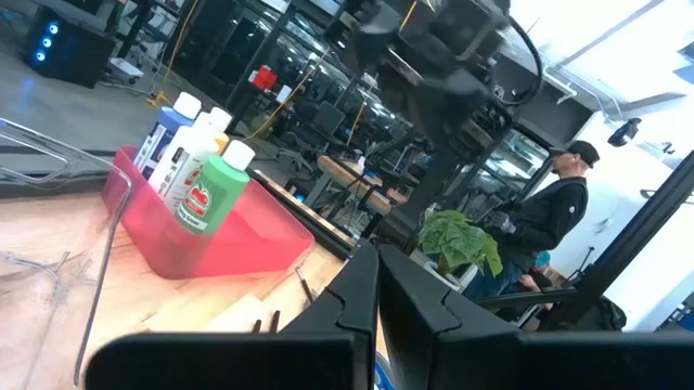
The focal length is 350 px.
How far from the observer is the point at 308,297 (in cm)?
54.1

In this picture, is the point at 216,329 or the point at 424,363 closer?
the point at 424,363

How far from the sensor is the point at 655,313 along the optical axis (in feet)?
10.675

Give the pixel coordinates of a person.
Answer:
(553, 217)

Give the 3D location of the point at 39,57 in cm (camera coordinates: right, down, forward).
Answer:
(-262.9, -119.0, 295.0)

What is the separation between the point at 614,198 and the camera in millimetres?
4183

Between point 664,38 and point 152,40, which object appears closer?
point 664,38

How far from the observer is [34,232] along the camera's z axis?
1.075ft

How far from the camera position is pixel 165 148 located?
1.355 feet

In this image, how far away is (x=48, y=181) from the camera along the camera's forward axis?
0.379 metres

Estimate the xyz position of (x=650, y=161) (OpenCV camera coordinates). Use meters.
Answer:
(3.502, -0.421, 4.044)

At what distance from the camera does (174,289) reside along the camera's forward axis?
14.77 inches

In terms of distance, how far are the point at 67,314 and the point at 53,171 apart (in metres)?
0.202

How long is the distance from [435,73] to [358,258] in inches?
10.05

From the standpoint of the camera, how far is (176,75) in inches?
178.05

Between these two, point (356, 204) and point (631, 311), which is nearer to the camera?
point (356, 204)

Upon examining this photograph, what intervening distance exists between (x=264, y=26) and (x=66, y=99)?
7.423 ft

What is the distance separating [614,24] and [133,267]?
404.4cm
